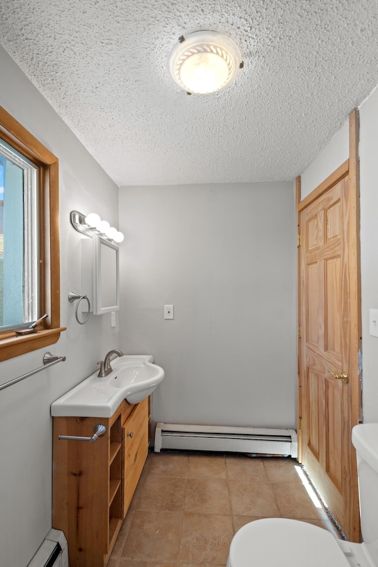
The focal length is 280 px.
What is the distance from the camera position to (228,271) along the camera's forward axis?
2.38 meters

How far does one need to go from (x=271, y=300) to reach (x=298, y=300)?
0.71 ft

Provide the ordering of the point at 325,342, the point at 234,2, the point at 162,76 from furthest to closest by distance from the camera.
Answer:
the point at 325,342 → the point at 162,76 → the point at 234,2

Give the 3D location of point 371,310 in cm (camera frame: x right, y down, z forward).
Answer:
(86, 13, 129)

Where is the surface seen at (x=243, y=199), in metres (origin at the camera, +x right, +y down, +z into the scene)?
(0.47, -0.72, 2.38)

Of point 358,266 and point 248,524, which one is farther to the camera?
point 358,266

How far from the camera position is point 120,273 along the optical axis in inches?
96.3

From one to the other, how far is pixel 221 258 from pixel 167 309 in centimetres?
64

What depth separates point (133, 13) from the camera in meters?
0.91

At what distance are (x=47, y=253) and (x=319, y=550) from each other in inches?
62.8

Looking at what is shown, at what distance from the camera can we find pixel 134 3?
0.88 meters

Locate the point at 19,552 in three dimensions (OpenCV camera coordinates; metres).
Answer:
(-0.69, 1.09, 1.12)

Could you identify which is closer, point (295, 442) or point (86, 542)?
point (86, 542)

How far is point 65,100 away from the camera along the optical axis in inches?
53.0

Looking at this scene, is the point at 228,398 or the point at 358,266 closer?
the point at 358,266

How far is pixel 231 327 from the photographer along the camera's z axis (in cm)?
237

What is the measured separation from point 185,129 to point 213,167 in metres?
0.56

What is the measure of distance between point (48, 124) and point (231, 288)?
1.69 meters

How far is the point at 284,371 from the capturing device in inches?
91.4

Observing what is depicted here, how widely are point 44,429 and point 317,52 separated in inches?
78.5

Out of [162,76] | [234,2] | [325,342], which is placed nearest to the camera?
[234,2]

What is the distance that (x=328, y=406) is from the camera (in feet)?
5.75

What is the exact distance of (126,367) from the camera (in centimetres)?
209
